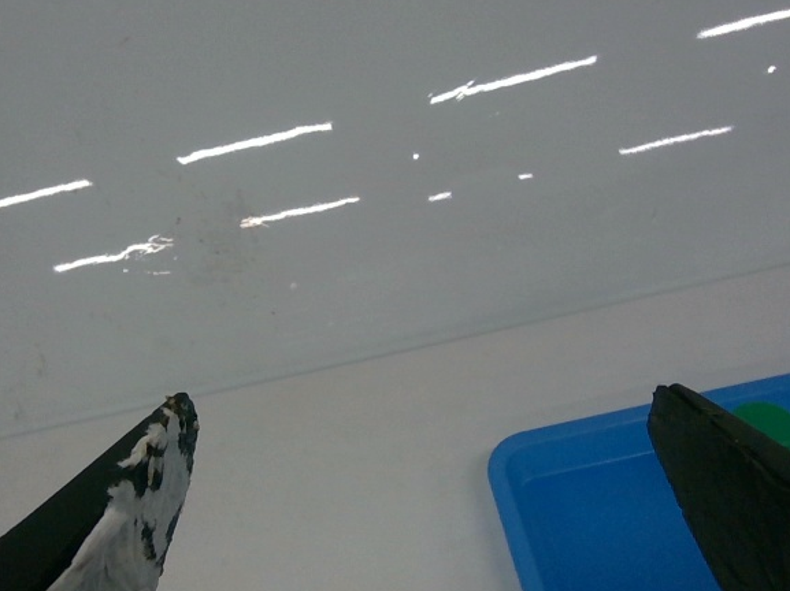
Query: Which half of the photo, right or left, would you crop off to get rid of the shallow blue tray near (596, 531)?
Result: right
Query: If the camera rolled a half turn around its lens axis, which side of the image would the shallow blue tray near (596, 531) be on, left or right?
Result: left
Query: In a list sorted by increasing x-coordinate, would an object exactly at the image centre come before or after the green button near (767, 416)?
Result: before
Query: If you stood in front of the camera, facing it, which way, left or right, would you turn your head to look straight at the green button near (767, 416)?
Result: left
